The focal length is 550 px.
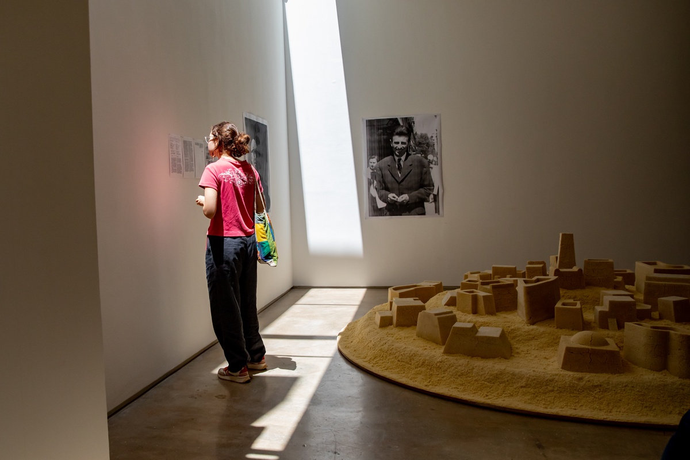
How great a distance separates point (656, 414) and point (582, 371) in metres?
0.55

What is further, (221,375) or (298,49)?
(298,49)

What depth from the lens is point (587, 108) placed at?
8117 mm

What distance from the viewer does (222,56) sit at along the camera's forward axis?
6113mm

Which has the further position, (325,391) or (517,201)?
(517,201)

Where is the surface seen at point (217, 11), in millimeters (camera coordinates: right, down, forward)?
(-1394, -2389, 6035)

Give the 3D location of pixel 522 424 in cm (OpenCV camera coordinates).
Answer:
(115, 126, 357)

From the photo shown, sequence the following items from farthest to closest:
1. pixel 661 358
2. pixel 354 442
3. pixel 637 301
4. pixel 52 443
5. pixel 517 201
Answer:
pixel 517 201 > pixel 637 301 > pixel 661 358 > pixel 354 442 > pixel 52 443

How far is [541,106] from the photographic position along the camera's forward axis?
8211 millimetres

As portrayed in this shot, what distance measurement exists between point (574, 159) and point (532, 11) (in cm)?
228

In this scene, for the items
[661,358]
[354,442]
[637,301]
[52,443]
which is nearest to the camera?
[52,443]

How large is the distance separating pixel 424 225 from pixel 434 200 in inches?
16.4

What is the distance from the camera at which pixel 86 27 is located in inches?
83.5

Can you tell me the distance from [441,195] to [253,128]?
3138 mm

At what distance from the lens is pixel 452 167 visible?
27.9 ft

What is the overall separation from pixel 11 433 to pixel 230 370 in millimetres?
2833

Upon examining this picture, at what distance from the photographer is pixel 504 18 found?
8.22 meters

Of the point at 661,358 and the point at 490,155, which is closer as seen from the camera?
the point at 661,358

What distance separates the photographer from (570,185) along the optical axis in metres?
8.20

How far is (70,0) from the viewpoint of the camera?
79.2 inches

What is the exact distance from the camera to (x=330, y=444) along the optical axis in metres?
3.34

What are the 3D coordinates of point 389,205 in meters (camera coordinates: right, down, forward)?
(0.70, -0.39, 8.70)

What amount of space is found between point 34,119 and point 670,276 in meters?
5.19
